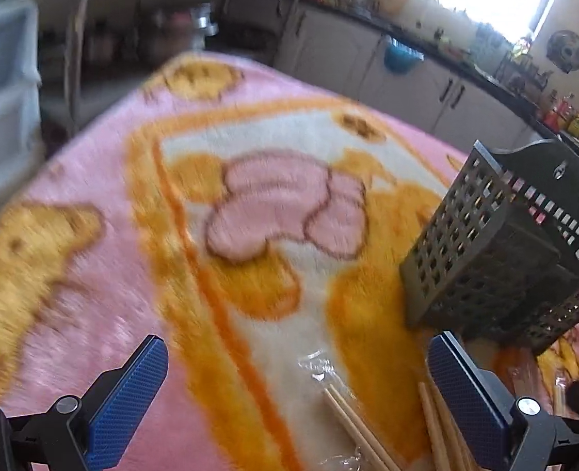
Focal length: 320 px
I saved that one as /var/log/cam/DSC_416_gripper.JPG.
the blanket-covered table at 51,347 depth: 5.0 in
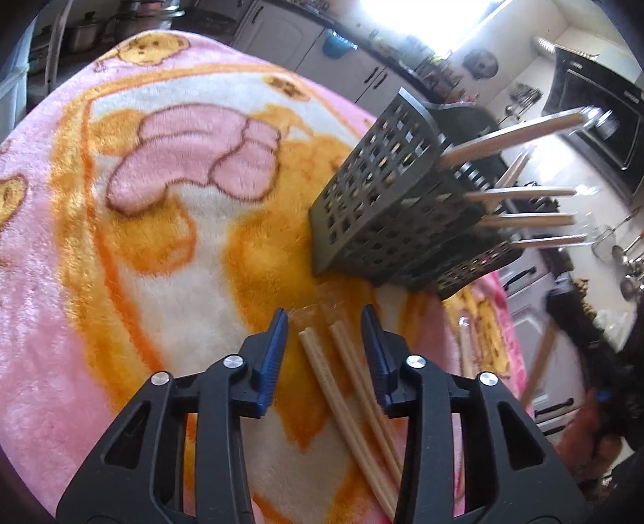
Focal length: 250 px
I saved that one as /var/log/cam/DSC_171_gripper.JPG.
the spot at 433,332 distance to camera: 8.6 in
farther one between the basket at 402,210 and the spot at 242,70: the spot at 242,70
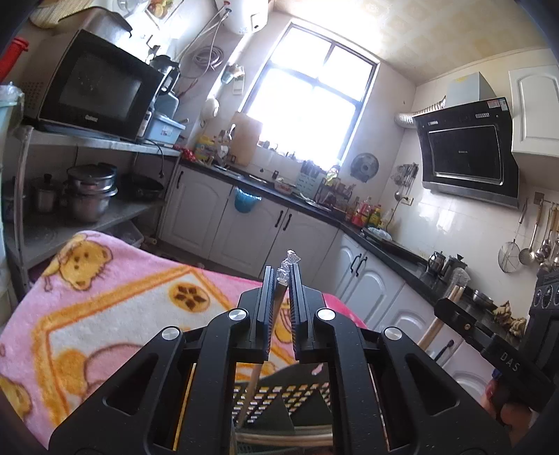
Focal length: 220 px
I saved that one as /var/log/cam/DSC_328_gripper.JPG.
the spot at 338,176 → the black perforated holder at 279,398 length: 79.9 in
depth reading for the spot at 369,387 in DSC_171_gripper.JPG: 5.7 in
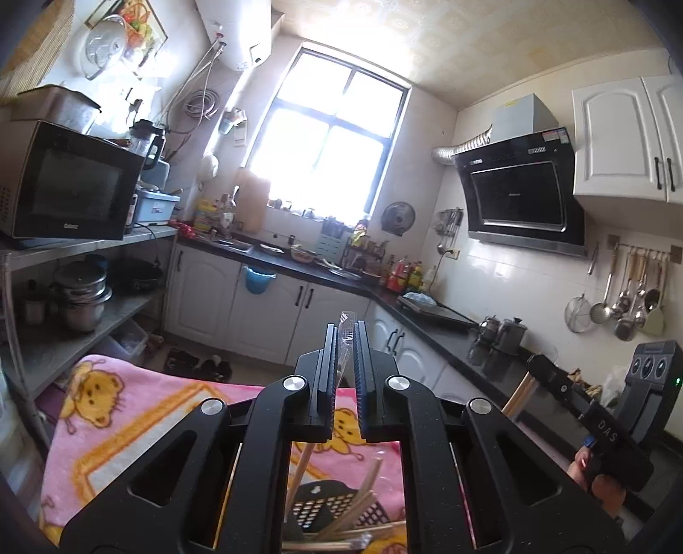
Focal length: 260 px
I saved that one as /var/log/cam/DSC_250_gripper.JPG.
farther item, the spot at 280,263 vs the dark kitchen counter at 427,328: the spot at 280,263
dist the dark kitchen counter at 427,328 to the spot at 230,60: 79.5 in
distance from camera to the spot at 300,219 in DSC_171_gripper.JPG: 7.6 in
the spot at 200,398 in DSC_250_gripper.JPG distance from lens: 18.8 in
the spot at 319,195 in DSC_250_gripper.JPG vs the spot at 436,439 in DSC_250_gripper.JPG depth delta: 81.1 in
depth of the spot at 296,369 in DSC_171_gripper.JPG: 5.1 in
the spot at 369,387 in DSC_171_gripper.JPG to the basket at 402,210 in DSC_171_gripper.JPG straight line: 4.4 in
